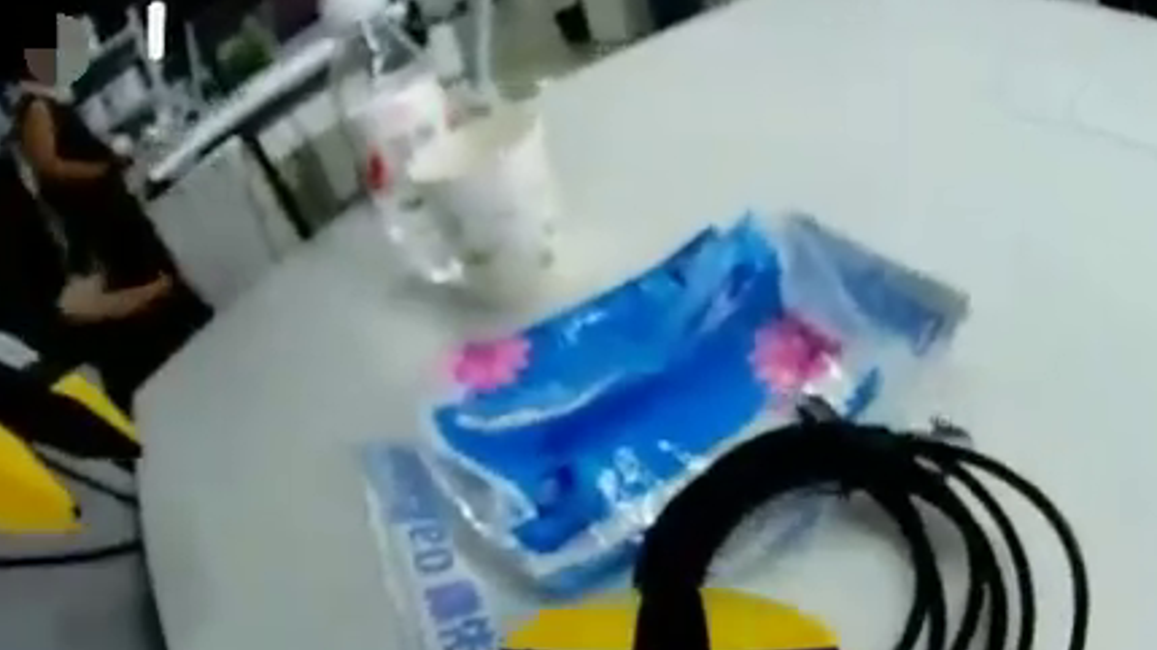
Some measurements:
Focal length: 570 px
the paper cup at (x=484, y=176) distance from viewpoint (mm):
225
the paper cup at (x=484, y=176)_width (mm):
54
